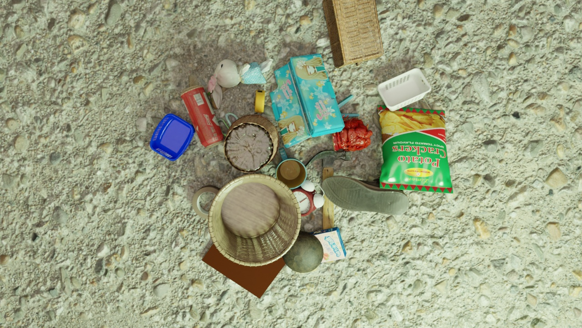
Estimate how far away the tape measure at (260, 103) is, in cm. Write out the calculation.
Opposite edges: (260, 90), (259, 113)
True size ≈ 6.5 cm
Apparent size = √((260 - 259)² + (113 - 90)²) = 23 px
Focal length ≈ 420 px
Depth = focal length × true size / apparent size = 420 × 6.5 / 23 = 118.7 cm
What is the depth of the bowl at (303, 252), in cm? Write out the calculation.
Opposite edges: (316, 237), (293, 270)
True size ≈ 11.5 cm
Apparent size = √((316 - 293)² + (270 - 237)²) = 40 px
Depth = focal length × true size / apparent size = 420 × 11.5 / 40 = 120.8 cm
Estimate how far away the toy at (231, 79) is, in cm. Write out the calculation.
Opposite edges: (208, 93), (272, 59)
True size ≈ 19.5 cm
Apparent size = √((272 - 208)² + (93 - 59)²) = 72 px
Depth = focal length × true size / apparent size = 420 × 19.5 / 72 = 113.8 cm
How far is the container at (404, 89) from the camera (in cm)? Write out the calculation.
Opposite edges: (382, 100), (426, 79)
True size ≈ 13.5 cm
Apparent size = √((426 - 382)² + (100 - 79)²) = 49 px
Depth = focal length × true size / apparent size = 420 × 13.5 / 49 = 115.7 cm
